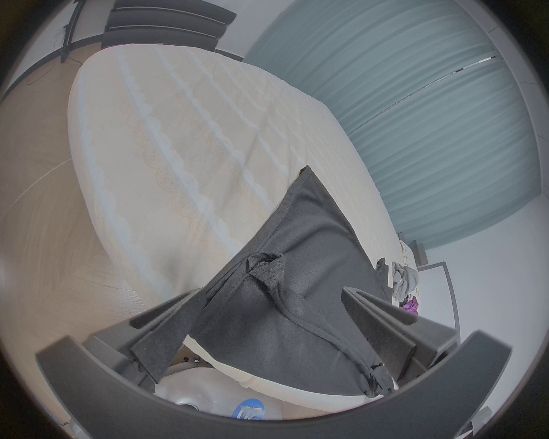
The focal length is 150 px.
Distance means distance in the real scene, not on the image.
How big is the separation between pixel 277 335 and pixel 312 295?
0.252 feet

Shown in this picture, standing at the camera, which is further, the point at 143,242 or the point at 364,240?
the point at 364,240

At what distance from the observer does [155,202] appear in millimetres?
110

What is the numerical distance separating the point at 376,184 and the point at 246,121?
1.662 meters

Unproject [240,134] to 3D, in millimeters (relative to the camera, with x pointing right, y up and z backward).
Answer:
(-51, 130, -205)

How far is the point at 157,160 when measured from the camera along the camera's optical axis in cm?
11.7

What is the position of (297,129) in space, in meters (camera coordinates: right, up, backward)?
(0.060, 0.238, -0.354)

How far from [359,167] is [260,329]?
3.208 feet

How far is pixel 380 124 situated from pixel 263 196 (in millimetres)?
1618

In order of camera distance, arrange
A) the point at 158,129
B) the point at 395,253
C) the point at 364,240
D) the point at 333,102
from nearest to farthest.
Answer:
the point at 158,129 < the point at 364,240 < the point at 395,253 < the point at 333,102

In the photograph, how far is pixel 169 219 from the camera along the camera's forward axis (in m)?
0.114

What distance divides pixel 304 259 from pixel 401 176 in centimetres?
170.1

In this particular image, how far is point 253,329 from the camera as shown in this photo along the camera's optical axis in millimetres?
124

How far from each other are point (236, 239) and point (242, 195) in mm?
55

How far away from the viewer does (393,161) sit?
118.3 centimetres

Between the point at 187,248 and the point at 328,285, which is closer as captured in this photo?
the point at 187,248

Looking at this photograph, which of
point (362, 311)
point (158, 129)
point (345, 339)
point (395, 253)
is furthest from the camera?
point (395, 253)

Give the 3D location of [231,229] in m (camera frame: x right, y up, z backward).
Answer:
(-0.045, -0.010, -0.152)

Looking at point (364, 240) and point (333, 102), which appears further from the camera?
point (333, 102)

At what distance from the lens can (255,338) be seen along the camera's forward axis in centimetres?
12.2

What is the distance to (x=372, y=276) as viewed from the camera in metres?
0.367

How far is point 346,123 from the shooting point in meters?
1.242

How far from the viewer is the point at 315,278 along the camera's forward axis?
0.675 feet
